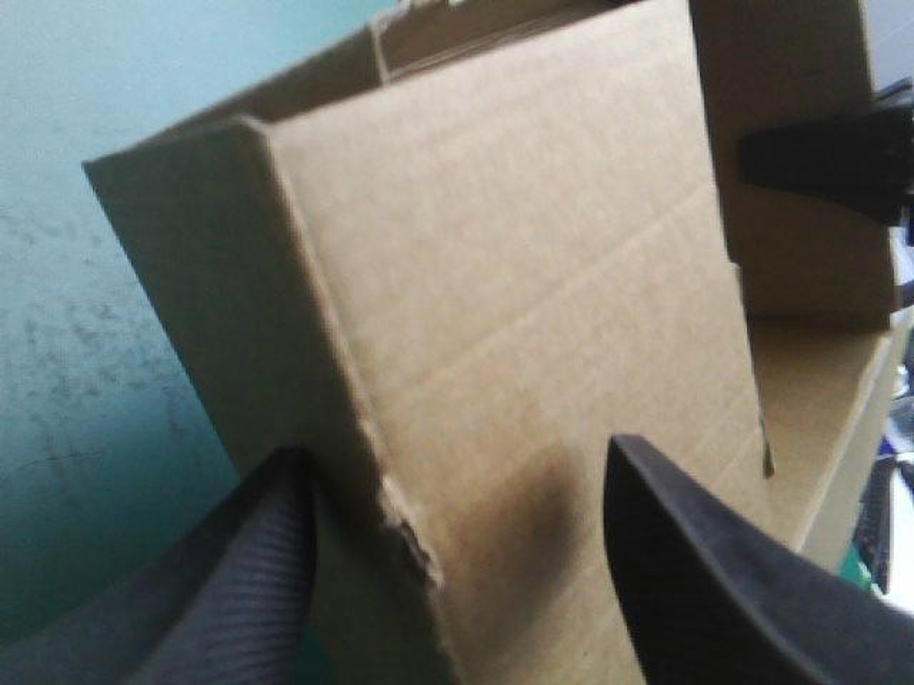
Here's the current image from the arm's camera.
Please give the horizontal and the vertical move that line up the jaws with the box at column 430, row 260.
5 mm to the left / 41 mm up
Estimate how far from the lens the box at column 430, row 260 is.
105 mm
